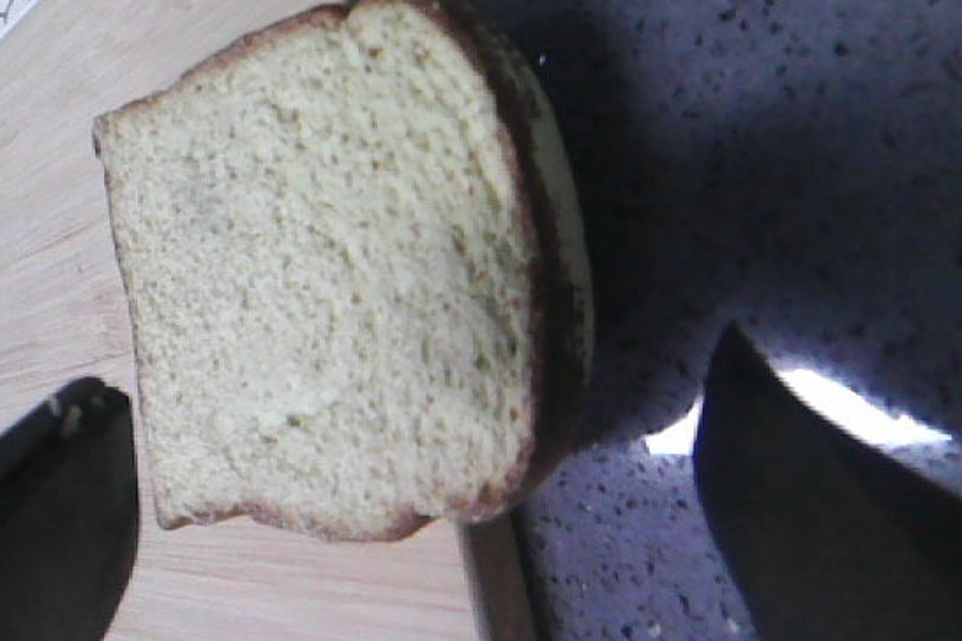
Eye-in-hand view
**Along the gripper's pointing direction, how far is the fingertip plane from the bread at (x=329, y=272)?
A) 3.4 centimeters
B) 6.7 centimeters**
B

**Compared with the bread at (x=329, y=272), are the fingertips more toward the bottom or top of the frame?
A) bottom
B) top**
A

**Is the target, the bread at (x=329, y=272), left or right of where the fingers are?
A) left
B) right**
A

